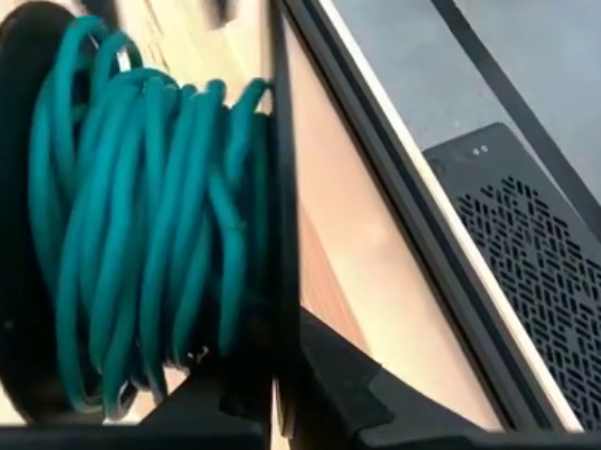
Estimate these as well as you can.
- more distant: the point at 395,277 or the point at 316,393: the point at 395,277
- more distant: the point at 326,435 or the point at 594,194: the point at 594,194
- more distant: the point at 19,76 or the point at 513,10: the point at 513,10
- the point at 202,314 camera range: 85mm
